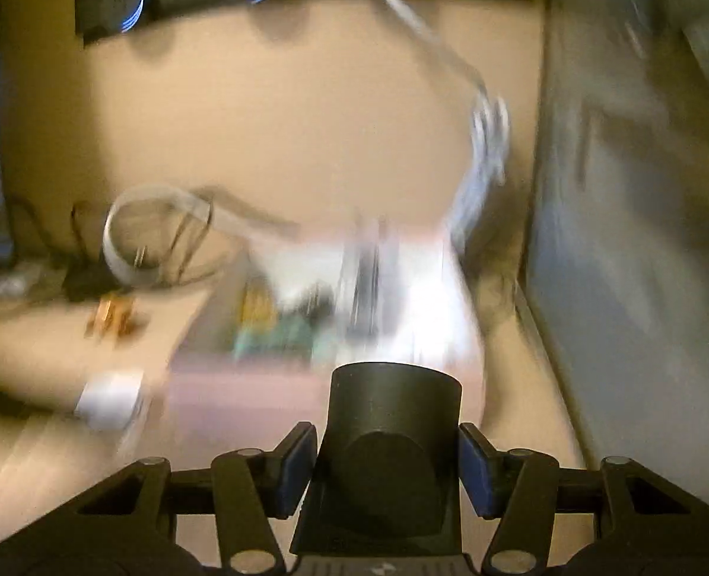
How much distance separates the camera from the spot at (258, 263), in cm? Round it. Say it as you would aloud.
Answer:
forty-one centimetres
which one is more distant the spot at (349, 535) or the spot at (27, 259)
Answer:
the spot at (27, 259)
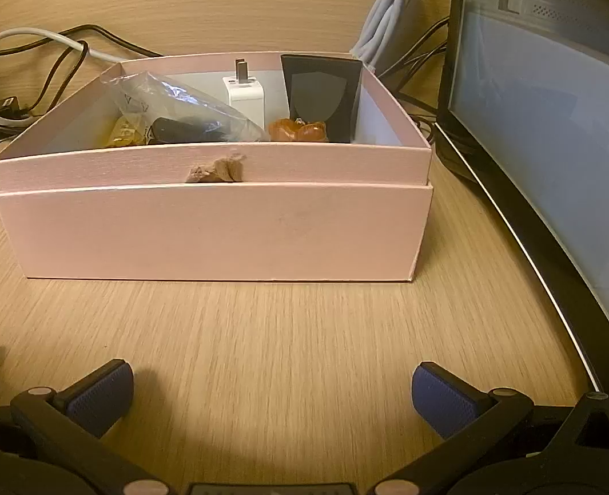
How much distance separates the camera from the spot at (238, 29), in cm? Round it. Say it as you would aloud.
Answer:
thirty-five centimetres
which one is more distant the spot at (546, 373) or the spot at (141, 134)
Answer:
the spot at (141, 134)
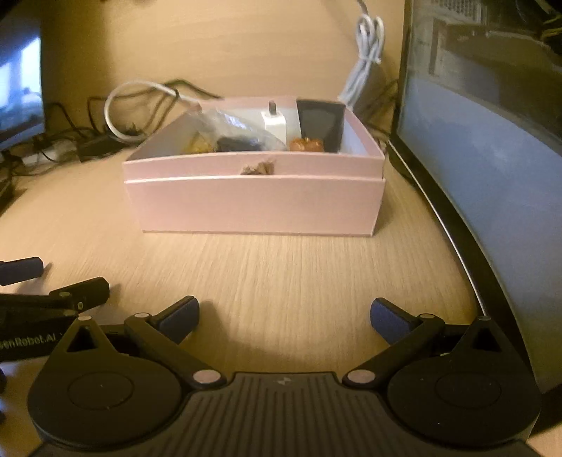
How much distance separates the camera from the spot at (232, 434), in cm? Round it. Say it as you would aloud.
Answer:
four centimetres
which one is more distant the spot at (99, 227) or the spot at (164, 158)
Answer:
the spot at (99, 227)
